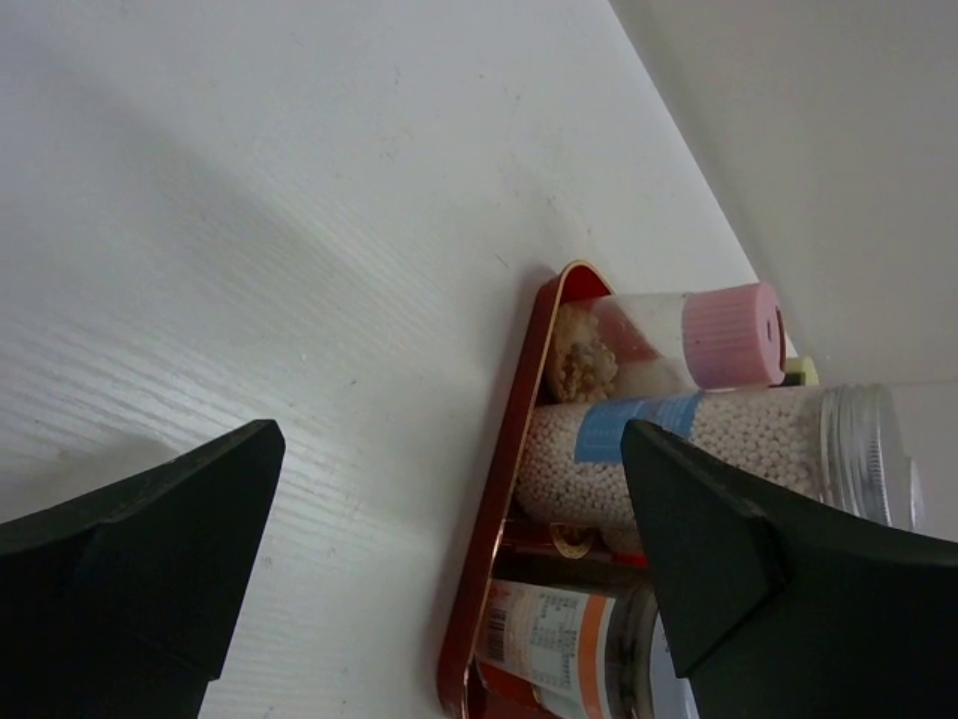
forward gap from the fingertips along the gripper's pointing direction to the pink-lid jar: 11.6 centimeters.
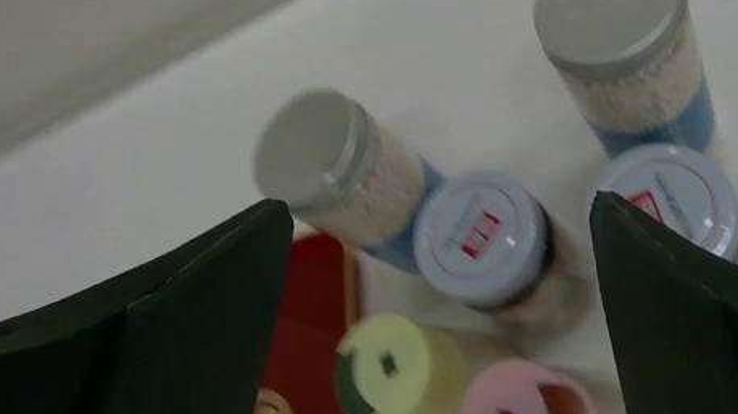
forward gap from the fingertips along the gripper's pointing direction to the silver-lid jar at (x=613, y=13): 10.6 centimeters.
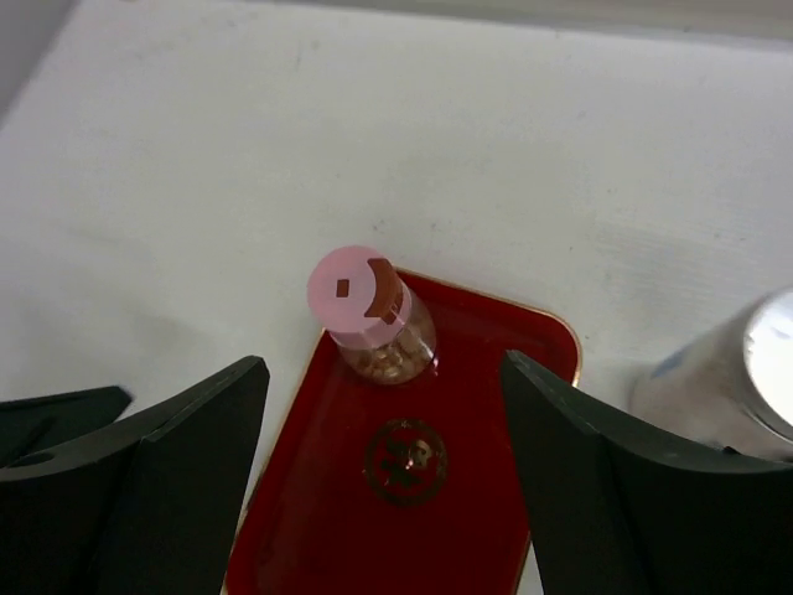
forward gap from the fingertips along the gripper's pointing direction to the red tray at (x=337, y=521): 1.1 centimeters.
